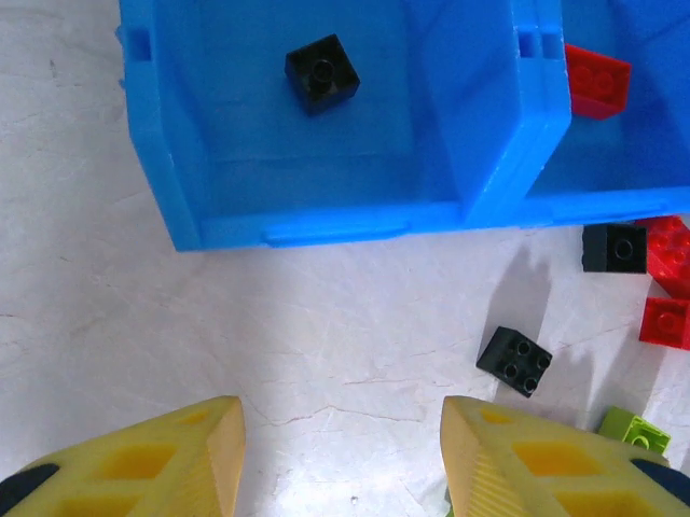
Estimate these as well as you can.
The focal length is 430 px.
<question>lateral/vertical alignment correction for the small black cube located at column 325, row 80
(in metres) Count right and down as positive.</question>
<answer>[-0.008, -0.059]</answer>
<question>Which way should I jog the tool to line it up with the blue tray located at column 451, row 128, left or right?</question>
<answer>right</answer>
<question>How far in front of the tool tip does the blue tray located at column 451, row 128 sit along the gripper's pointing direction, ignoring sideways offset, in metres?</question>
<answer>0.158</answer>
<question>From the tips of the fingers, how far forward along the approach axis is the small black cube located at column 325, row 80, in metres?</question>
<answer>0.189</answer>
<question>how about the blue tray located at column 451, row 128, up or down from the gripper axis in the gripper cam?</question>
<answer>up</answer>
